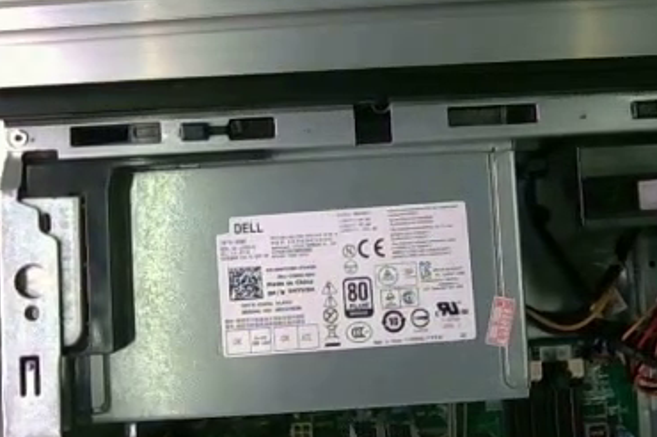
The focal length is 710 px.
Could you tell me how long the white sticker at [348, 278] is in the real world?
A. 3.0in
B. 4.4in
A. 3.0in
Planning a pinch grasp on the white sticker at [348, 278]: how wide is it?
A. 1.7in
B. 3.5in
A. 1.7in
